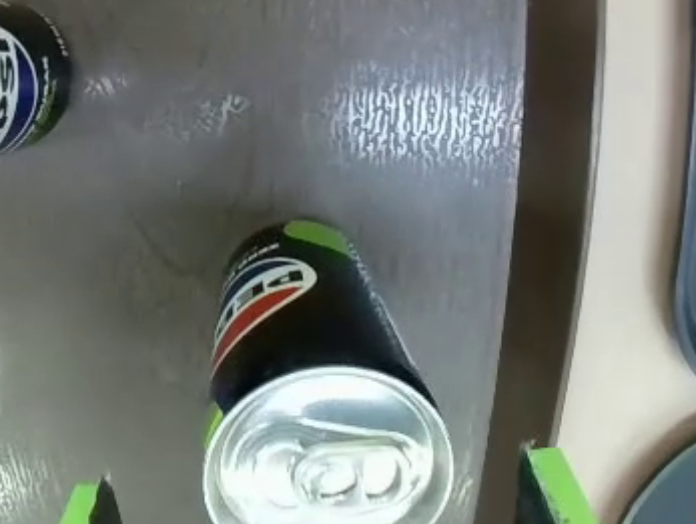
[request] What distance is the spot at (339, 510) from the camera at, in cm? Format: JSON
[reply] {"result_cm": 15}
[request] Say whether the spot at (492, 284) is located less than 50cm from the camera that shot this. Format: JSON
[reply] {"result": true}
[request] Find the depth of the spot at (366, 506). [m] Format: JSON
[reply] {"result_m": 0.15}
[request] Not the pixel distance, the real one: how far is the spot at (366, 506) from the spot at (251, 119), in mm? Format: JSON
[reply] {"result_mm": 137}
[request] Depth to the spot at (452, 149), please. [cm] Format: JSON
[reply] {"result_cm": 25}
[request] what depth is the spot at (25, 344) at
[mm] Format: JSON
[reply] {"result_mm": 251}
